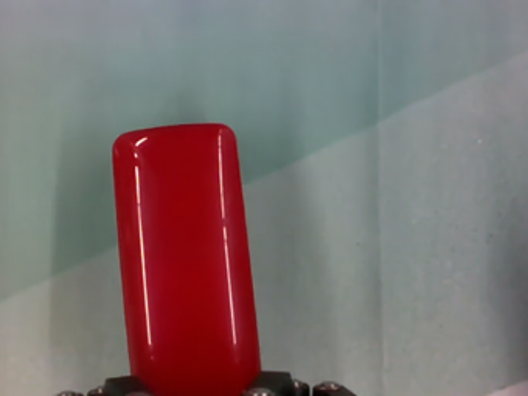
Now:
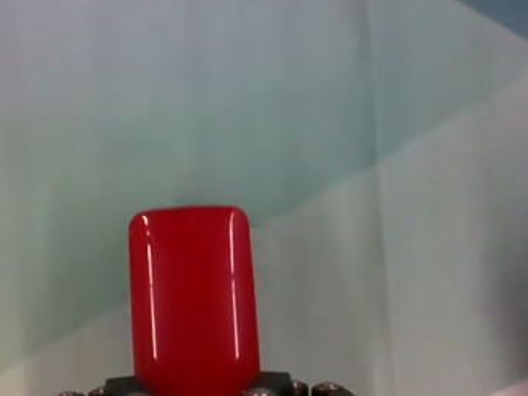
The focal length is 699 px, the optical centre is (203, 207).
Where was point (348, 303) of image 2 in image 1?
[337, 278]
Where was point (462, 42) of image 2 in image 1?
[475, 1]
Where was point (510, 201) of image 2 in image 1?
[520, 177]
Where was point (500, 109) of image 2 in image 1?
[514, 76]
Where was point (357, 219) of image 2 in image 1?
[353, 185]
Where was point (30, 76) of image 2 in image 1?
[13, 4]
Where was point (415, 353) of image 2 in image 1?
[408, 339]
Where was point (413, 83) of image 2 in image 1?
[422, 40]
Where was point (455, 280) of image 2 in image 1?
[456, 260]
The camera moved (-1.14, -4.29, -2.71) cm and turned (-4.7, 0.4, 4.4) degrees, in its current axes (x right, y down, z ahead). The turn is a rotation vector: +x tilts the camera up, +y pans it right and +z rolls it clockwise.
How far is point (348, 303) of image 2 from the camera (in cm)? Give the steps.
Match in image 1: (337, 278)
Lens distortion: small
Corrected for the turn = (337, 278) rotated by (4.7, -0.4, -4.4) degrees = (334, 210)
Parallax in y = 210 − 303 = -93 px
Pixels from centre = 210 − 207 = 3 px
Depth = (focal length × move down − pixels from centre × move ahead) / parallax = (699 × (-4.29) − 3 × (-2.71)) / (-93) = (-2998.71 − (-8.13)) / (-93) = -2990.58 / (-93) = 32.2 cm
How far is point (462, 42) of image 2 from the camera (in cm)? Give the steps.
Match in image 1: (475, 1)
Lens distortion: small
Corrected for the turn = (475, 1) rotated by (4.7, -0.4, -4.4) degrees = (458, -83)
Parallax in y = -83 − 42 = -125 px
Pixels from centre = -83 − 207 = -290 px
Depth = (focal length × move down − pixels from centre × move ahead) / parallax = (699 × (-4.29) − (-290) × (-2.71)) / (-125) = (-2998.71 − 785.9) / (-125) = -3784.61 / (-125) = 30.3 cm
